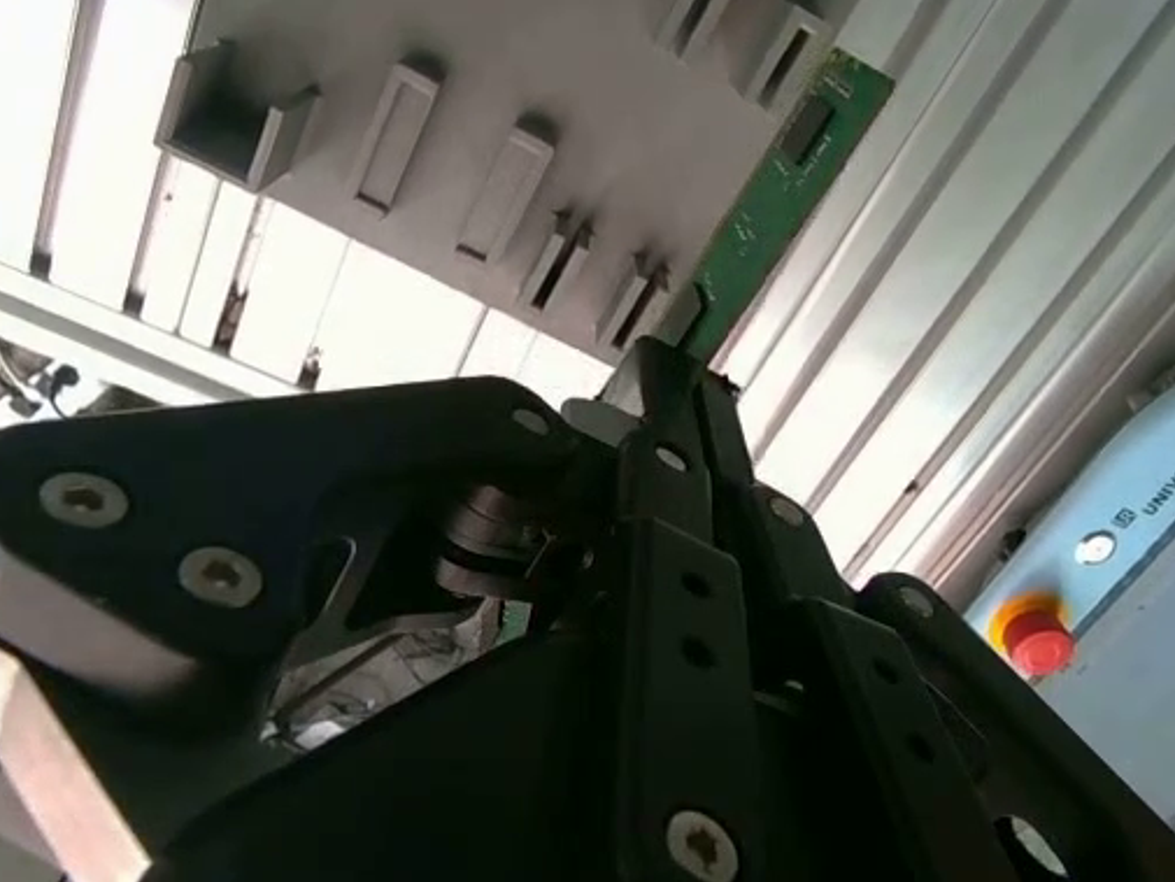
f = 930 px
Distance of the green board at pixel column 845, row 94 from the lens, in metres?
0.153
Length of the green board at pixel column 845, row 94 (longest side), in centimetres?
5.6
